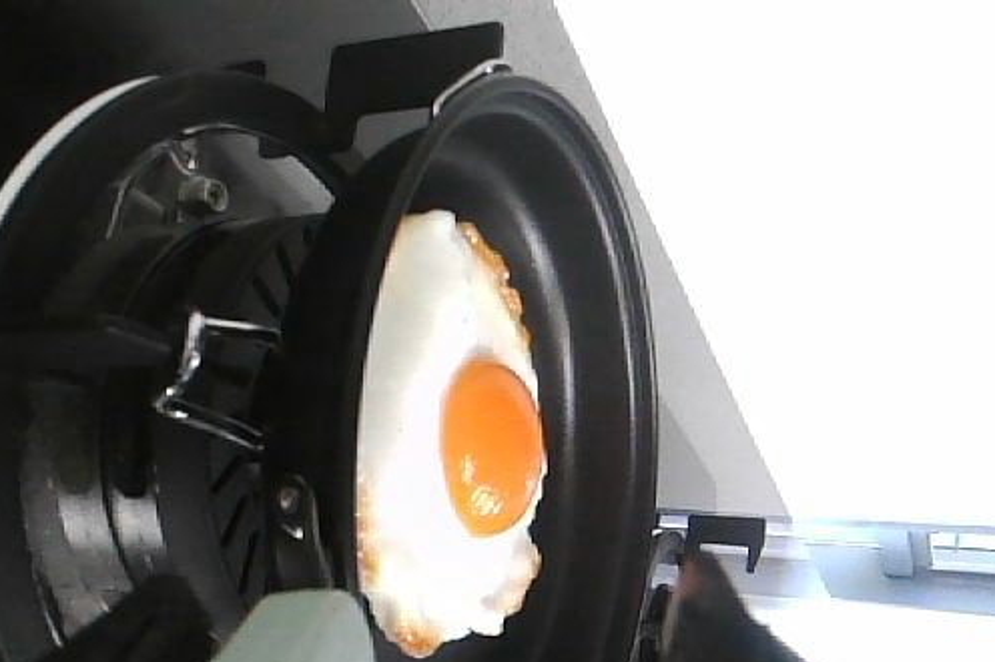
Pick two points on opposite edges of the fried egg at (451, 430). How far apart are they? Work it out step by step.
Real size ~ 9.8 cm
Edge pixels: (451, 213), (451, 638)
Size in pixels = 638 - 213 = 425 px
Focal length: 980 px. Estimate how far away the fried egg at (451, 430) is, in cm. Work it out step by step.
Distance = focal length * real size / size in pixels = 980 * 9.8 / 425 = 22.6 cm
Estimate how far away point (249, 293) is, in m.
0.21
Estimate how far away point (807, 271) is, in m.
0.65
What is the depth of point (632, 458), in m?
0.30
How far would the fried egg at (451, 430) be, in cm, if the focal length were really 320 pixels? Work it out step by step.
Distance = focal length * real size / size in pixels = 320 * 9.8 / 425 = 7.4 cm
